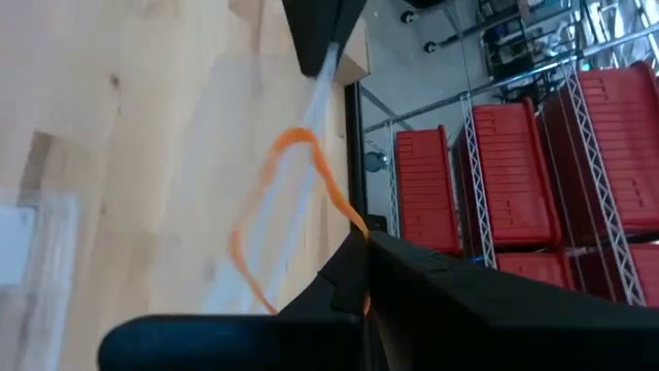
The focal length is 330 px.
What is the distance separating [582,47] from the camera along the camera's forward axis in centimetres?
108.8

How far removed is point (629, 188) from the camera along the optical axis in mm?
938

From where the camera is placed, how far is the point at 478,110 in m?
1.279

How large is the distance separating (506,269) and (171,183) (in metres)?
1.082

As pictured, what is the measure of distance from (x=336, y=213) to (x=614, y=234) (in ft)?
2.945

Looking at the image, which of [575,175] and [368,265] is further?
[575,175]

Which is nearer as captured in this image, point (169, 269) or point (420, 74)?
point (169, 269)

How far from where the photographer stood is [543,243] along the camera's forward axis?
1.108m

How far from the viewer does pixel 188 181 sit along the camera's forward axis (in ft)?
0.963

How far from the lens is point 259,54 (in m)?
0.403

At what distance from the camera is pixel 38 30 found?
0.227 metres

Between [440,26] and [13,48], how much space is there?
452.1 centimetres

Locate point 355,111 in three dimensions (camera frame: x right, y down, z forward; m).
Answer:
(0.039, -0.121, 0.533)

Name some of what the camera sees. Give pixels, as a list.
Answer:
- orange band [343,203]

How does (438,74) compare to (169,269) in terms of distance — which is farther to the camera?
(438,74)

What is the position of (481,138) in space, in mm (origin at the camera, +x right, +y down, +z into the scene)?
(556, -182, 1235)

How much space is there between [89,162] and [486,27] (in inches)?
168.58

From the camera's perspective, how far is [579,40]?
1.164m
